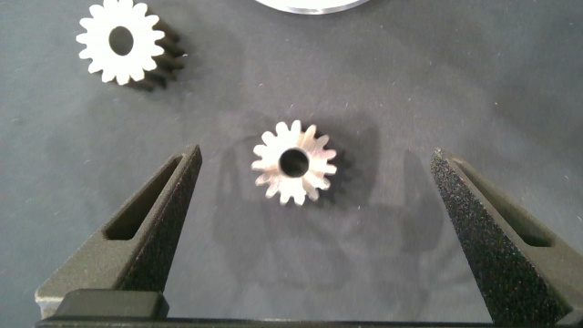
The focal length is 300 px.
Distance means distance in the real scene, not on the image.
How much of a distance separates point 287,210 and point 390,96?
87mm

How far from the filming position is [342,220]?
0.173 m

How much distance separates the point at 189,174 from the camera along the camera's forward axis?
11.2 centimetres

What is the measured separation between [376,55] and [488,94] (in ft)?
0.220

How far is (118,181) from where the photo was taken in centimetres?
17.2

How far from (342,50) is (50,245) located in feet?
0.679

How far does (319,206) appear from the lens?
17.2 cm

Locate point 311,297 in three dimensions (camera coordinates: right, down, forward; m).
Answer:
(0.013, 0.081, 0.179)

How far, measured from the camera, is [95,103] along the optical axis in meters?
0.168

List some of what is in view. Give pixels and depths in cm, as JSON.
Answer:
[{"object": "loose planetary gear", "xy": [293, 163], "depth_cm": 15.9}]

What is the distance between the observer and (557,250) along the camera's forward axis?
0.074m

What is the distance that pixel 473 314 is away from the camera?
178 mm

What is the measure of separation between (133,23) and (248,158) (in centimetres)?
8.7

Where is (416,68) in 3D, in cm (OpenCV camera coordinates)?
(7.0, -5.3, 16.4)

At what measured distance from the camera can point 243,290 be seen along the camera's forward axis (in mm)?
179
